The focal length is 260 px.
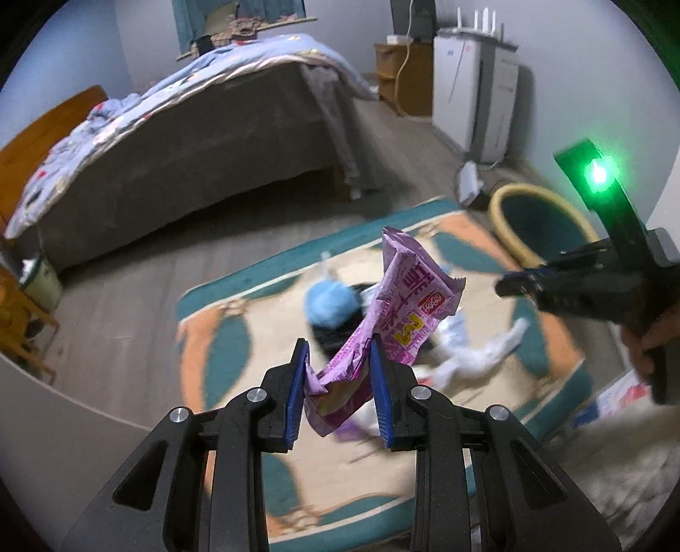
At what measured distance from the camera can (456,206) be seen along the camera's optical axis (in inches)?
17.32

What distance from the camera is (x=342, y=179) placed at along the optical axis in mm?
788

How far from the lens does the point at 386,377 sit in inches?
3.28

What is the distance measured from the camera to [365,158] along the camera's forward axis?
74.1 cm

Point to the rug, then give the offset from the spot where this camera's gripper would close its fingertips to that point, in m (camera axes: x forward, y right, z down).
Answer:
(238, 340), offset (0.197, -0.136, 0.046)

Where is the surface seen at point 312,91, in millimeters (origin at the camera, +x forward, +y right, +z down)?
(542, -72, -484)

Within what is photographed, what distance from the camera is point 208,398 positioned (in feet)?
0.909

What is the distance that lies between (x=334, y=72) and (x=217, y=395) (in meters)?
0.762

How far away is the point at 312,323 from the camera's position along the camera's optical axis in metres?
0.290

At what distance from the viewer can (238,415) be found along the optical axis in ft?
0.202

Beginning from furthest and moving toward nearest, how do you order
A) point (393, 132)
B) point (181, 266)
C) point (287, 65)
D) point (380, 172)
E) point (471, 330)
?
point (393, 132)
point (380, 172)
point (181, 266)
point (287, 65)
point (471, 330)

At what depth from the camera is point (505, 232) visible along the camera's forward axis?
0.351 meters

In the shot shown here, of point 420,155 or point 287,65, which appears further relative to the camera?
point 420,155

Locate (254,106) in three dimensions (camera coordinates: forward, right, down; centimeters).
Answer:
(56.7, -23.1, -47.2)

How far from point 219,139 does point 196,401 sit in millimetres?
673

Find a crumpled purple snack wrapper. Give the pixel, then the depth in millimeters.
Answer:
(400, 314), 131 millimeters

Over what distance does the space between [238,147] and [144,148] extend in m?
0.335

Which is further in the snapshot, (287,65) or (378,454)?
(287,65)

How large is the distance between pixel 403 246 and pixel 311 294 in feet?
0.660
